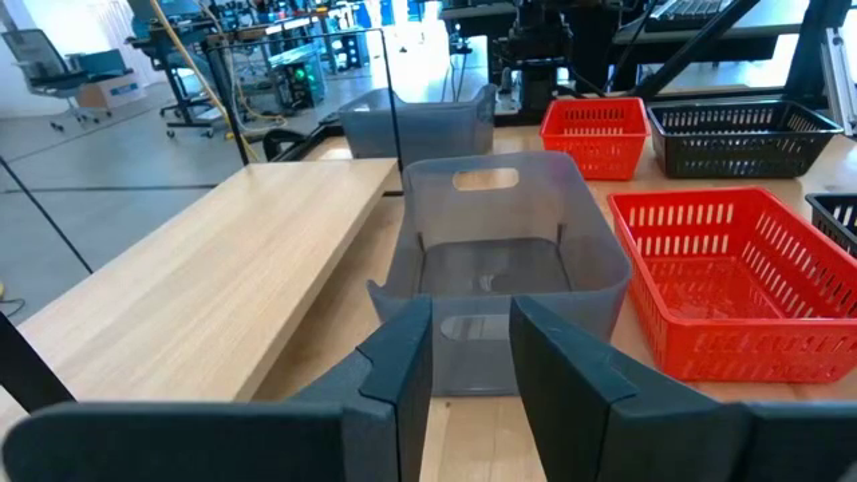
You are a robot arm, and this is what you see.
Q: How long is a straight line from the fingertips to the red basket seen at <745, 280> in m?
A: 0.312 meters.
Q: Looking down the gripper's axis, how far ahead of the tips is the grey basket seen at <516, 240> in m?
A: 0.296 meters.
Q: The grey basket seen at <516, 240>, left of the hand or right of it?
A: Right.
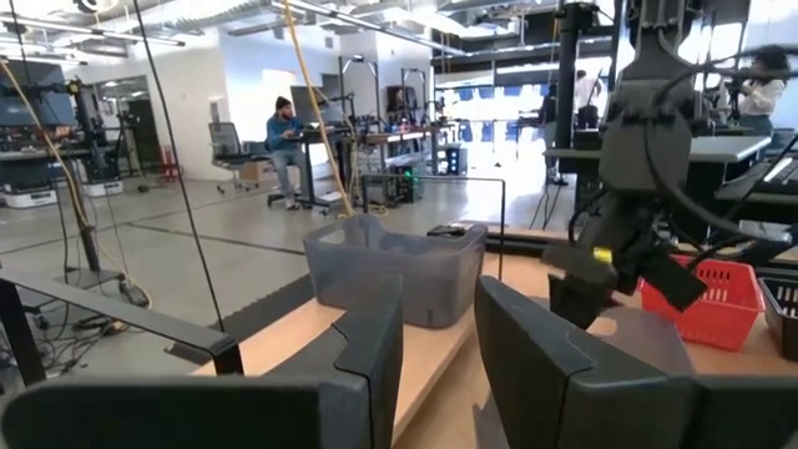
Q: How long is a straight line from the fingertips to the grey basket seen at <355, 253> in m?
A: 0.333 meters.
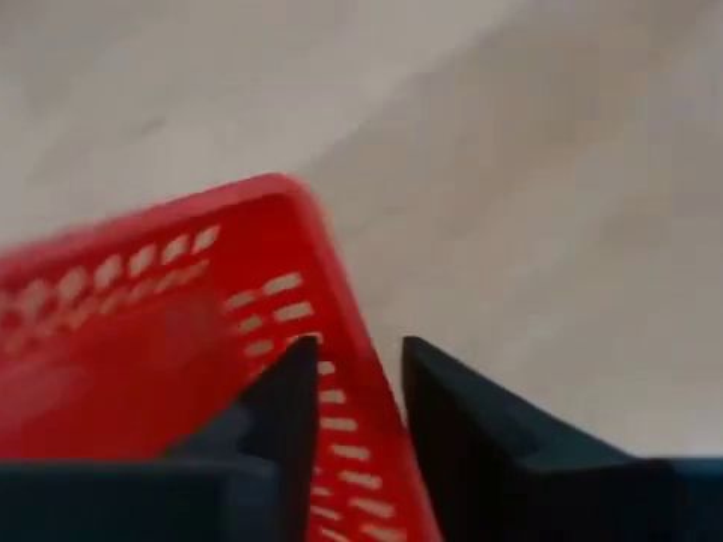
Q: How long is a straight line from the fingertips to the red basket seen at <67, 351> in m?
A: 0.082 meters.
